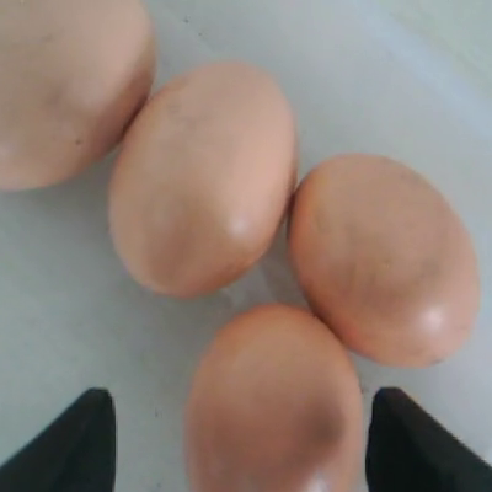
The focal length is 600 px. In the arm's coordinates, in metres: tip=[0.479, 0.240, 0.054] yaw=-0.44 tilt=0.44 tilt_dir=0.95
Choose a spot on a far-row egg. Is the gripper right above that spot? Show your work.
Far-row egg: pixel (274, 431)
Where the gripper would land: (248, 425)
Error right in the image ≈ 0.005 m
Error up in the image ≈ -0.002 m
Image right, in the arm's axes = (cos(yaw), sin(yaw)) = (cos(-0.44), sin(-0.44)) = (0.905, -0.426)
Image up, in the arm's axes = (-sin(yaw), cos(yaw)) = (0.426, 0.905)
Move = error right × image right + error up × image up = 0.005 × (0.905, -0.426) + (-0.002) × (0.426, 0.905) = (0.004, -0.004) m
Target = tip + move = (0.479, 0.240) + (0.004, -0.004) = (0.483, 0.236) m
Distance to move = √(0.004² + (-0.004)²) = 0.006 m
Lined up (within 0.02 m)? 0.006 < 0.02, so yes
